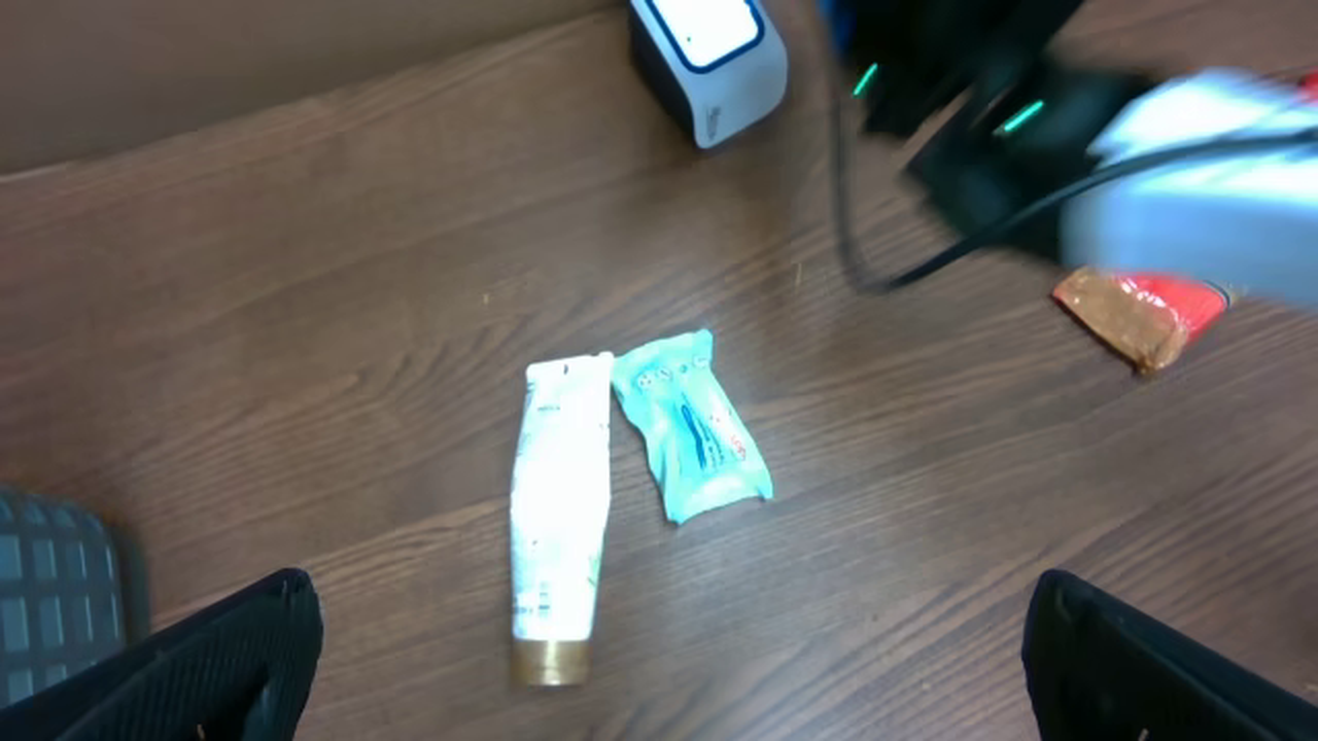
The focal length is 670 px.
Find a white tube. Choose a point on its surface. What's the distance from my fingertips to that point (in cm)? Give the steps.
Where the fingertips would meet: pixel (654, 609), depth ≈ 9.5 cm
White tube: pixel (561, 470), depth ≈ 44.7 cm
Forward = object depth - fingertip depth = 44.7 - 9.5 = 35.2 cm
Right of the fingertips ≈ -6.6 cm
Down from the fingertips ≈ 3.1 cm
Straight-line distance = √(forward² + right² + down²) = √(35.2² + (-6.6)² + 3.1²) = 35.9 cm
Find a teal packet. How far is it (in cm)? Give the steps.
Pixel: (707, 464)
Edges: (655, 343), (722, 505)
Size in the image = √((722 - 655)² + (505 - 343)²) = 175 px
True size ≈ 12.4 cm
Distance from the camera = focal length × true size / size in the image = 670 × 12.4 / 175 = 47.5 cm
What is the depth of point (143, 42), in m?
0.50
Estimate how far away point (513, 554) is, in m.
0.43
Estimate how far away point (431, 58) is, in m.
0.58
